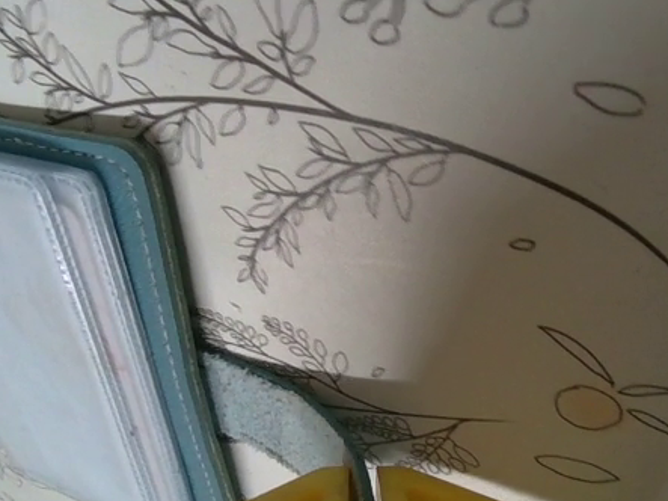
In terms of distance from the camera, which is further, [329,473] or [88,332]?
[88,332]

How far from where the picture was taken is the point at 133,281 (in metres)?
0.100

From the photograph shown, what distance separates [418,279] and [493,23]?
0.113 feet

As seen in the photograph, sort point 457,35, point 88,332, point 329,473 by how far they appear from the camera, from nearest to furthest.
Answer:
point 457,35 < point 329,473 < point 88,332

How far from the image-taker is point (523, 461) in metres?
0.088

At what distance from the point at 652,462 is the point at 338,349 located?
1.89 inches

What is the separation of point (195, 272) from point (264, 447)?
0.039 metres

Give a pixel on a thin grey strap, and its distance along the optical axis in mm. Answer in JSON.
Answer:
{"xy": [275, 423], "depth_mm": 110}

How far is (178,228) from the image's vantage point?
0.100 m

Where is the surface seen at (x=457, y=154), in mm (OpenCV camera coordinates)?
(15, -11, 69)

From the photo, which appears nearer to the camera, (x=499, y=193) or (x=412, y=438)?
(x=499, y=193)

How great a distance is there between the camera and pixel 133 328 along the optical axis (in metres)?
0.103

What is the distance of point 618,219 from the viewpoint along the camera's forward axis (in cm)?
6.4

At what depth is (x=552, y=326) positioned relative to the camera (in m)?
0.074

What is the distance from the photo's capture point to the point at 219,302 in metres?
0.104

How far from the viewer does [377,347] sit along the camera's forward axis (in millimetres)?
91

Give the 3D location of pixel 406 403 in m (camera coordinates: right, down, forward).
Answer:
(0.012, 0.025, 0.094)
